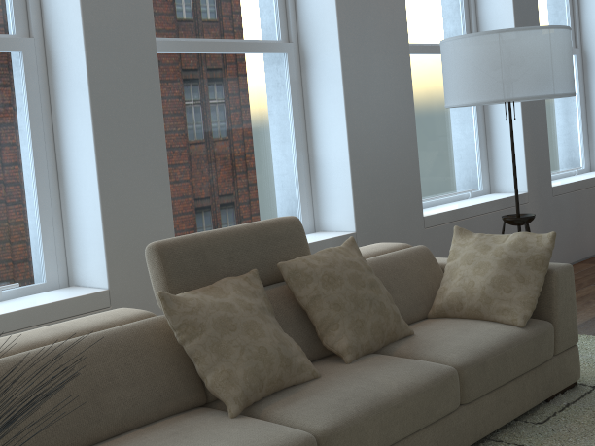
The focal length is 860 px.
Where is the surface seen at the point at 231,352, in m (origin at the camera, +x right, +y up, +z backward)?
(-0.22, -0.44, -2.98)

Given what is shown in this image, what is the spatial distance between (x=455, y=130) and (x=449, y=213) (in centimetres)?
93

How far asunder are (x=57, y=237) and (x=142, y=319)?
1118 millimetres

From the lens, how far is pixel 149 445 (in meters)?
2.67

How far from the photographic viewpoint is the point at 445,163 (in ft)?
21.0

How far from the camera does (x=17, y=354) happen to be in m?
2.73

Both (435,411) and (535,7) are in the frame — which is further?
(535,7)

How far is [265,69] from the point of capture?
505 centimetres

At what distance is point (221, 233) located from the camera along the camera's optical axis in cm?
341

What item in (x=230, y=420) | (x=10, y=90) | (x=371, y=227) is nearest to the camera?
(x=230, y=420)

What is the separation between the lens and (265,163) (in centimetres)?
505

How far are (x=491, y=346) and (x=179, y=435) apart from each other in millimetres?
1394

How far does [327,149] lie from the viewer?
5.20m

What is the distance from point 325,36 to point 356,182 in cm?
89

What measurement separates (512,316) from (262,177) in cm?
184

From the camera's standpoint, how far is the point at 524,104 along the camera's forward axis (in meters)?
6.60

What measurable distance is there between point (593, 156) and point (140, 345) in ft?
20.5

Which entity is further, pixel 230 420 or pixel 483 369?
pixel 483 369

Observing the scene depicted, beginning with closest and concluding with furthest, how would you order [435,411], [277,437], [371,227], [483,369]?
[277,437] → [435,411] → [483,369] → [371,227]

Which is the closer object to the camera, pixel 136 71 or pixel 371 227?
pixel 136 71

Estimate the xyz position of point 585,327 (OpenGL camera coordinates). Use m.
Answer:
(1.70, -0.62, -5.12)

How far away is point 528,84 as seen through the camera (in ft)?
14.2

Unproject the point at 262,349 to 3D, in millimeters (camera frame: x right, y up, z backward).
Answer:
(-123, -438, -3032)
